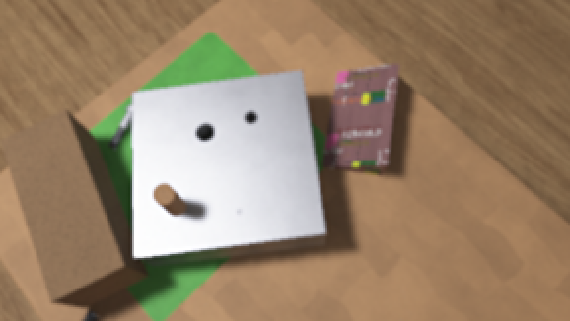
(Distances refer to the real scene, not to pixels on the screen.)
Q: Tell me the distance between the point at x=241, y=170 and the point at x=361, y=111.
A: 7 inches
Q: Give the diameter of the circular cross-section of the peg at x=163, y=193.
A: 1 inch
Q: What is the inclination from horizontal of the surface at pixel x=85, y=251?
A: 0°
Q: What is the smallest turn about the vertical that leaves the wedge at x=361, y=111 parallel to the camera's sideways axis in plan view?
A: 80°
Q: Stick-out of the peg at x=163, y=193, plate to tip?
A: 2 inches
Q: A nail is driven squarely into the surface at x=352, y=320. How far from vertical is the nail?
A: 0°
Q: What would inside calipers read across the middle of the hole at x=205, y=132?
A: 1 inch
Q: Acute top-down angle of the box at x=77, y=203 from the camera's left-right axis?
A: 64°
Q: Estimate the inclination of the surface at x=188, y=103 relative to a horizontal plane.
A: 0°
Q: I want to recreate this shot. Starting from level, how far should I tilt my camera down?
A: 71°
